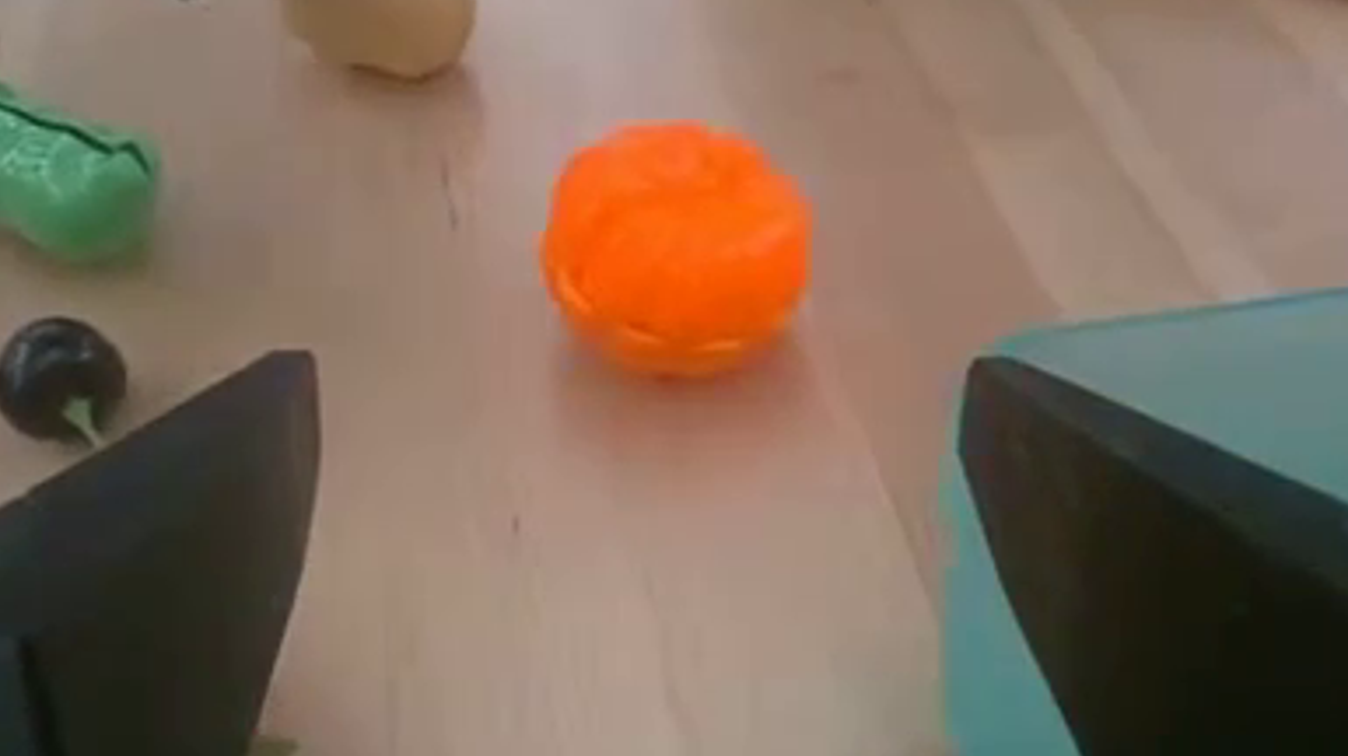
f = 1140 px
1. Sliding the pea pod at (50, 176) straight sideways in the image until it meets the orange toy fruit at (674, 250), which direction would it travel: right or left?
Right
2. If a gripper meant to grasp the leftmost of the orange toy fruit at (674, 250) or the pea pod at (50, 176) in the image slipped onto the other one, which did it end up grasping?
The orange toy fruit
